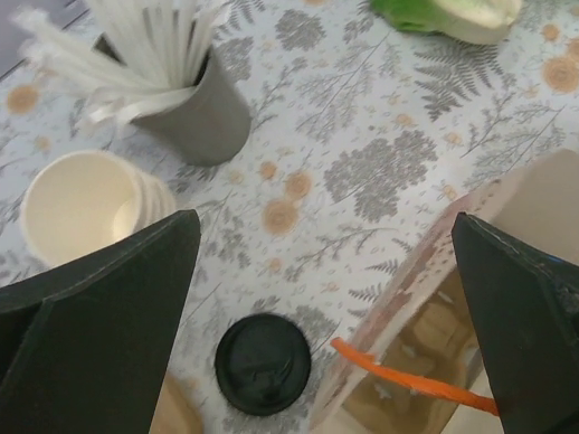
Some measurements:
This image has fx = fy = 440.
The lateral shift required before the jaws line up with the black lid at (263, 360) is 6 centimeters to the left.
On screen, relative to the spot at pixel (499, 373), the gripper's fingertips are higher.
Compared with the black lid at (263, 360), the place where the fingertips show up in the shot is higher.
